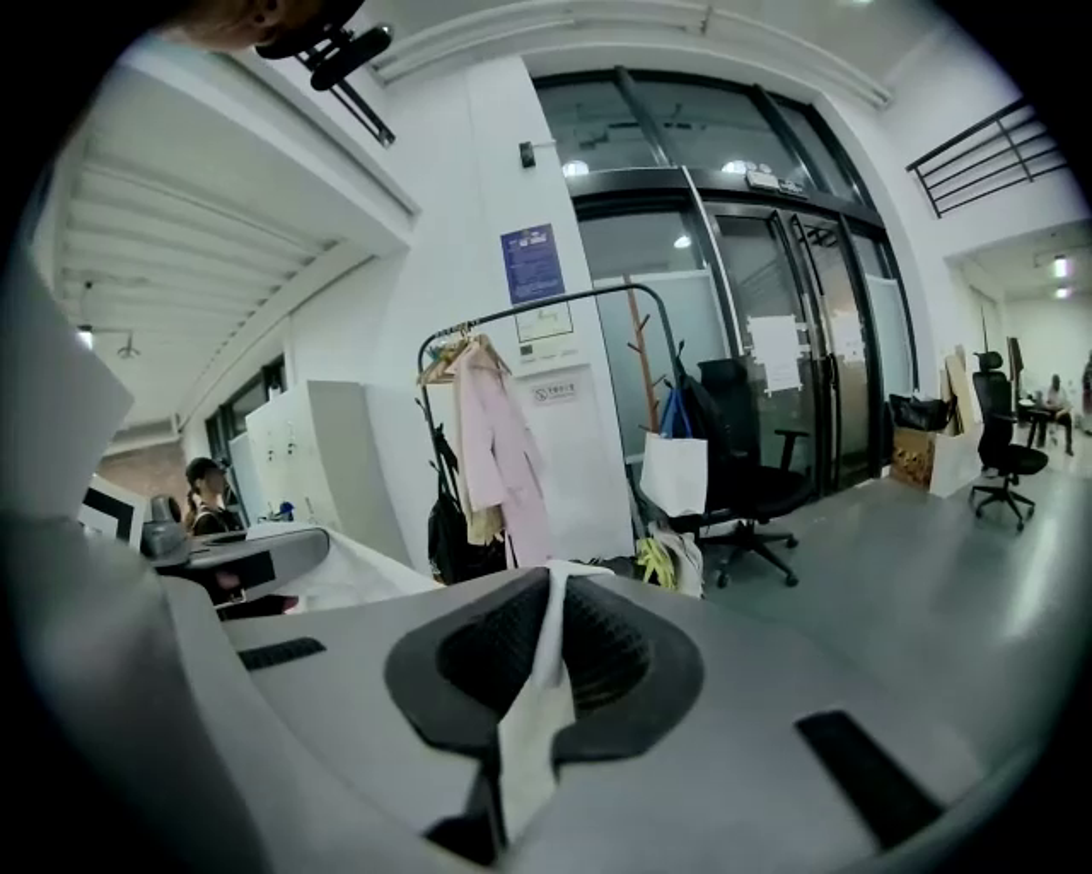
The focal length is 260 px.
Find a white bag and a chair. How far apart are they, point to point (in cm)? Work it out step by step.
White bag: pixel (674, 475), depth ≈ 89.6 cm
Chair: pixel (751, 478), depth ≈ 131.4 cm
Offset across the image ≈ 73.9 cm
Depth offset = 131.4 − 89.6 = 41.8 cm
Distance = √(offset across the image² + depth offset²) = √(73.9² + 41.8²) = 84.9 cm
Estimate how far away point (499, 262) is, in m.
1.30
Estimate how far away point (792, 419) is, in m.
1.61
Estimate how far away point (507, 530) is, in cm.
93.7
